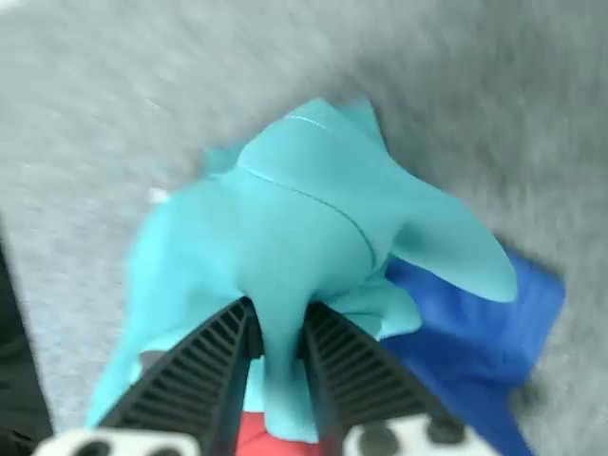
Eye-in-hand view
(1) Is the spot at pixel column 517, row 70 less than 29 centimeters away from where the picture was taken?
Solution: Yep.
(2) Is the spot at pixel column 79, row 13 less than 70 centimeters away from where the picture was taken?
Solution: Yep.
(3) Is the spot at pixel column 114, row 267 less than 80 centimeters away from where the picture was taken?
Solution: Yep.
